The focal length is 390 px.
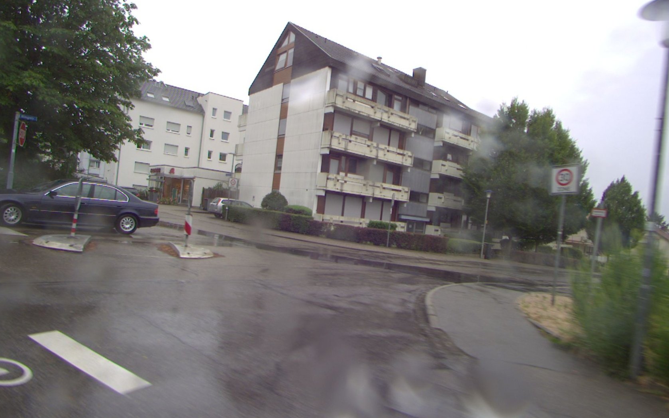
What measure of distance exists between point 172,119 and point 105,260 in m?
49.8

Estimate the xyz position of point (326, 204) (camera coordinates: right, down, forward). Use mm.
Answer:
(-549, -288, 27560)

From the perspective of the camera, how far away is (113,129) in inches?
744

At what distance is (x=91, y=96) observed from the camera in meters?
17.9

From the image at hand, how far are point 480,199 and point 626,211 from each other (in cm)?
2839

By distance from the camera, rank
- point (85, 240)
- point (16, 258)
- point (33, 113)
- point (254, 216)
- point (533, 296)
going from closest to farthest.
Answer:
1. point (16, 258)
2. point (85, 240)
3. point (533, 296)
4. point (33, 113)
5. point (254, 216)

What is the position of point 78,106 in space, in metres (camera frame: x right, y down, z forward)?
(-10.33, -3.99, 15.71)

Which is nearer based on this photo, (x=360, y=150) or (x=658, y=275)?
(x=658, y=275)

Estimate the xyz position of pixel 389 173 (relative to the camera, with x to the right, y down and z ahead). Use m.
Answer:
(4.37, -2.68, 31.37)

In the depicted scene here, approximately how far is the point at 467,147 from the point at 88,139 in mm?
29530

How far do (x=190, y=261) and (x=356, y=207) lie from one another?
68.6ft

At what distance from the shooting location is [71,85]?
17.5m

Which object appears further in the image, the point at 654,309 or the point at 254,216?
the point at 254,216

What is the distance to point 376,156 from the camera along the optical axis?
1139 inches

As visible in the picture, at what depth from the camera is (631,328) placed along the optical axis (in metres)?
4.59

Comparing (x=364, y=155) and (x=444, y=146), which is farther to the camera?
(x=444, y=146)

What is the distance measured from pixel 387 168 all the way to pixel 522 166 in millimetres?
9735

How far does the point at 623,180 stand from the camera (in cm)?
4871

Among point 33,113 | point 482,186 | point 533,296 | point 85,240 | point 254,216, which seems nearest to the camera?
point 85,240

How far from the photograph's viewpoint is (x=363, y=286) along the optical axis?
28.6 ft

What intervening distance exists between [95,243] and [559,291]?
13824 millimetres

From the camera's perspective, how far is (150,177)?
45684 mm

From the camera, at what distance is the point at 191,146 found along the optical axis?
5403cm
